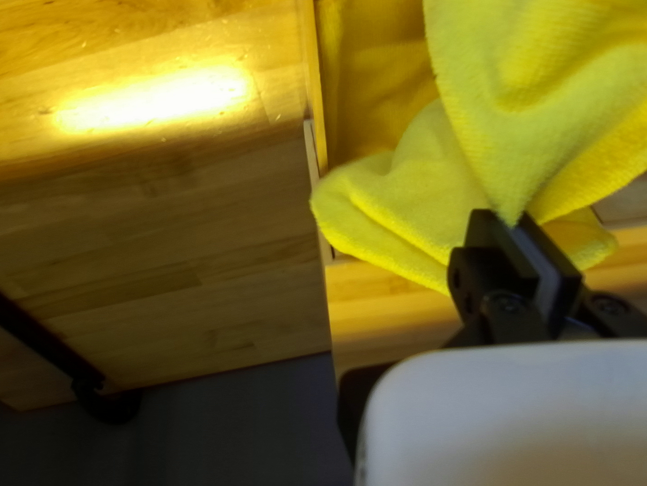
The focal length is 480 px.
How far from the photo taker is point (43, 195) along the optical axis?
0.42 m

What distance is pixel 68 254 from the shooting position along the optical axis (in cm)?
48.0

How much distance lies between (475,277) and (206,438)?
0.62 metres

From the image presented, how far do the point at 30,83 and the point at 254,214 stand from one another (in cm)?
21.7

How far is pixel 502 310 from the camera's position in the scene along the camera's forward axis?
11.0 centimetres

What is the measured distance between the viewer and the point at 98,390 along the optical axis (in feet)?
2.20

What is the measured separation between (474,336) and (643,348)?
35 millimetres

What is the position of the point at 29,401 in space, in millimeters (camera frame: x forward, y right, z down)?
(696, -447, 241)

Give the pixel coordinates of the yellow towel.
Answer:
[508,101]

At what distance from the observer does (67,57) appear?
1.098 feet

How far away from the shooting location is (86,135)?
38.3cm

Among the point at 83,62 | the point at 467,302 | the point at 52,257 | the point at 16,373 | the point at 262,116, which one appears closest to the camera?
the point at 467,302

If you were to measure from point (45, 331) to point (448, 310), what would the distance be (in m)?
0.50

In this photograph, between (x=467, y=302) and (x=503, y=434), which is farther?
(x=467, y=302)

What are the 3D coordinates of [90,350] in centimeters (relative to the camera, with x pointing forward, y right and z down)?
(61.5, -31.0, 14.3)

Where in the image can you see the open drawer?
[393,317]

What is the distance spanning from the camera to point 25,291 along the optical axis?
1.687ft

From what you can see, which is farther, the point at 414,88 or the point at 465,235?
the point at 414,88

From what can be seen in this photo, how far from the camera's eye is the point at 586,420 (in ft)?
0.22
